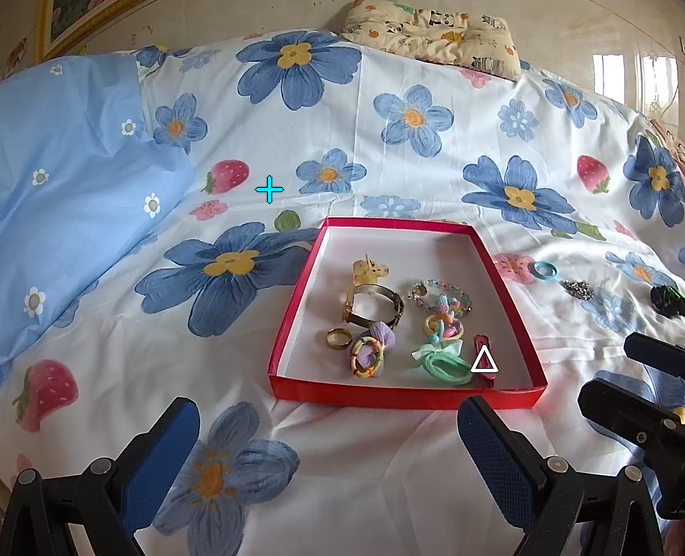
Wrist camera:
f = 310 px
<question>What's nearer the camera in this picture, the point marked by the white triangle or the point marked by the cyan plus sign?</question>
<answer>the point marked by the white triangle</answer>
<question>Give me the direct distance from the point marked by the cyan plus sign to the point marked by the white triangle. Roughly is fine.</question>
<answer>Roughly 56 cm.</answer>
